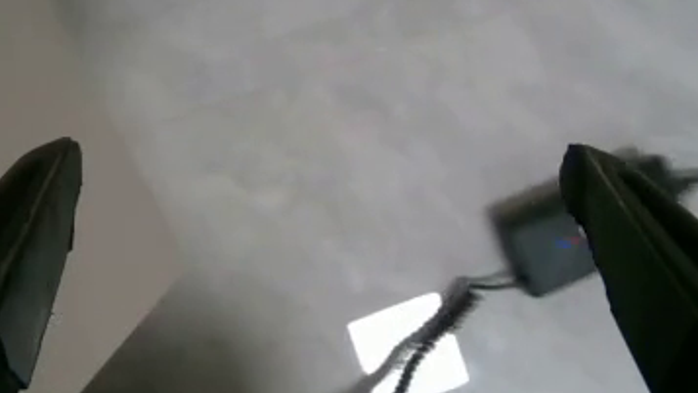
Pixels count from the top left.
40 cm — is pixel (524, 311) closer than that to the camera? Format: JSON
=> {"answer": false}
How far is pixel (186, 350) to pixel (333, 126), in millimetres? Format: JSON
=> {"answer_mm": 309}
